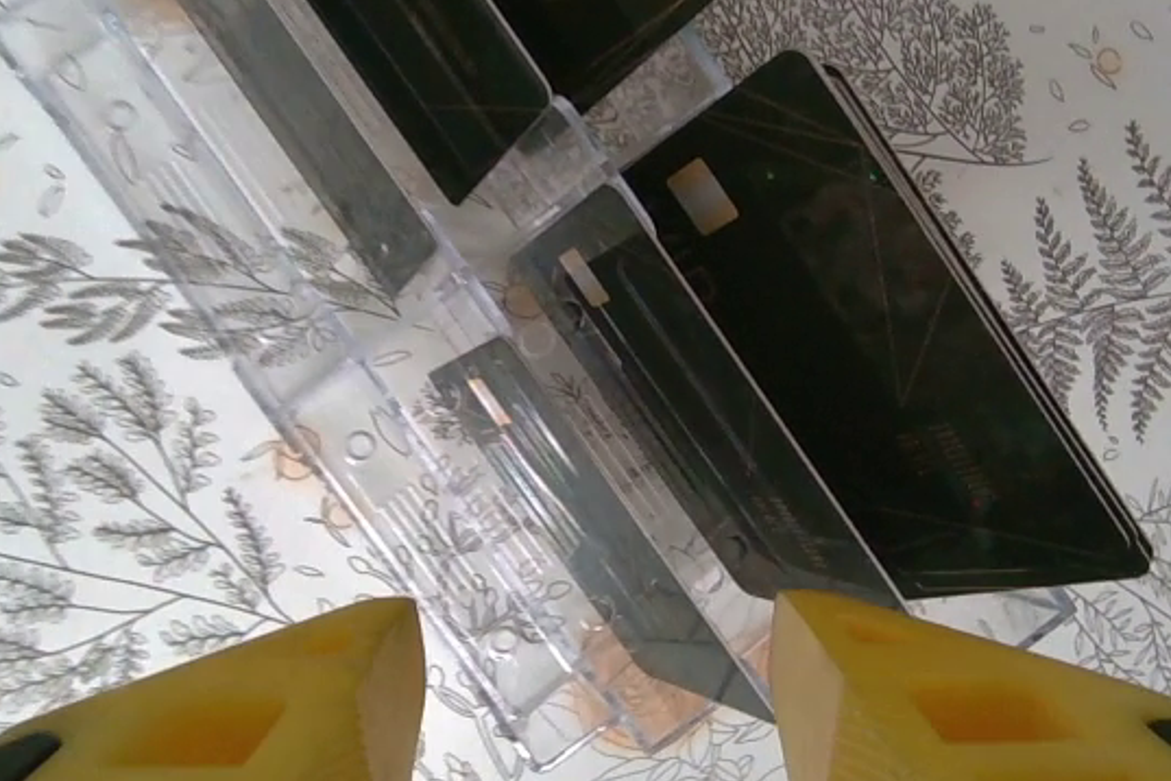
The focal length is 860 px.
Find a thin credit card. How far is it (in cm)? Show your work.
Location: (890, 365)
Opposite edges: (713, 105), (1042, 586)
Span in the image = sqrt((1042 - 713)**2 + (586 - 105)**2) = 583 px
True span ~ 8.8 cm
Depth = focal length * true span / span in the image = 860 * 8.8 / 583 = 13.0 cm
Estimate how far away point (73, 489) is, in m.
0.201
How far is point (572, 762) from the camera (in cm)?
21.9
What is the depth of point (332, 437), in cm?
21.0
